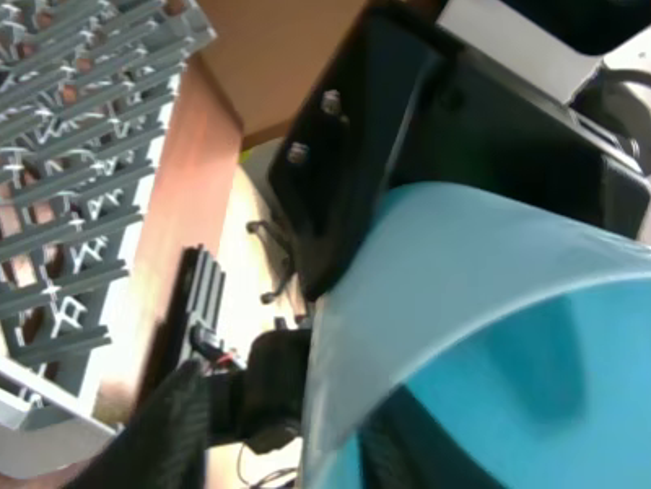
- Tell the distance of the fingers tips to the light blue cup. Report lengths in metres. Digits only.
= 0.076
